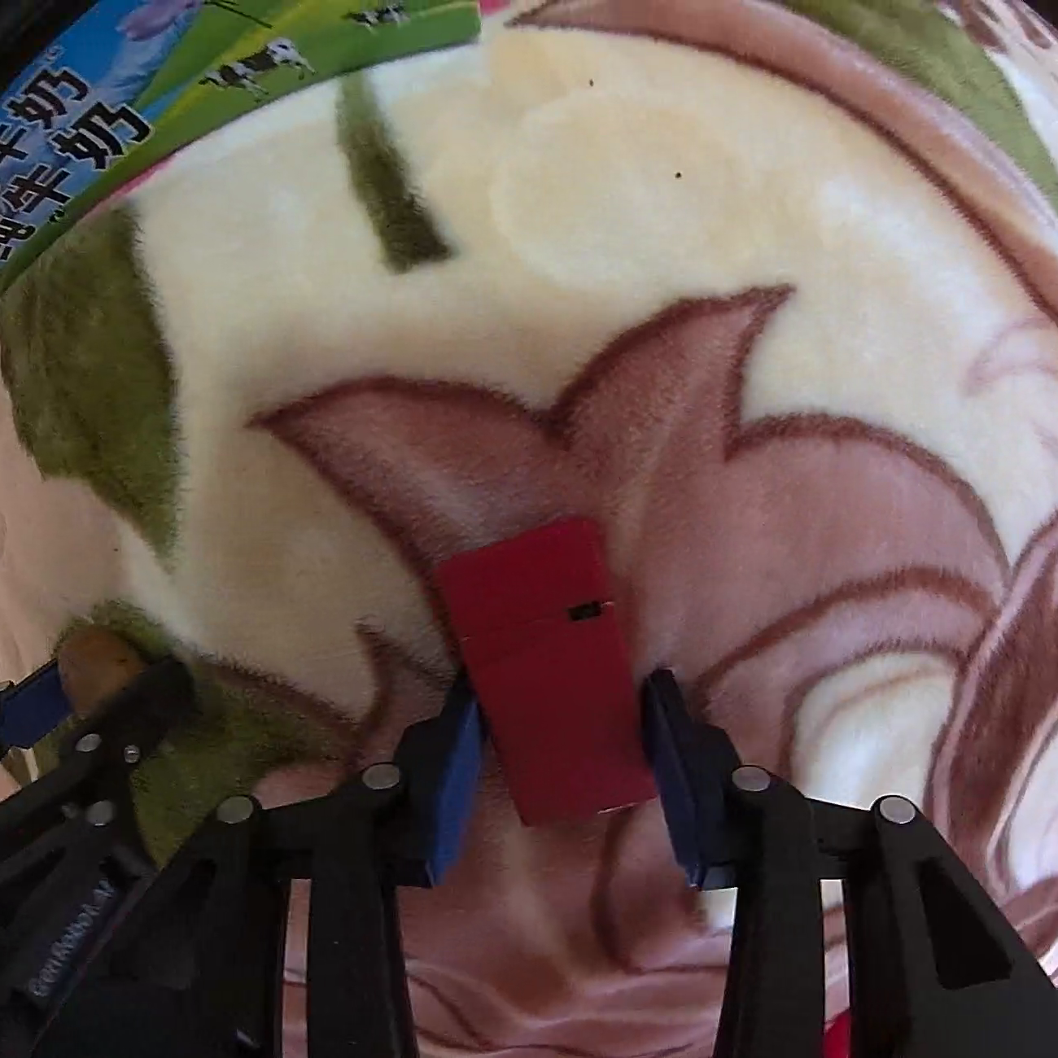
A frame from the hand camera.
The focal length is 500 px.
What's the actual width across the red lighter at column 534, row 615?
Close to 3.0 centimeters.
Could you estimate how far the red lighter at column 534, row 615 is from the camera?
It's roughly 8.9 centimeters from the lens.
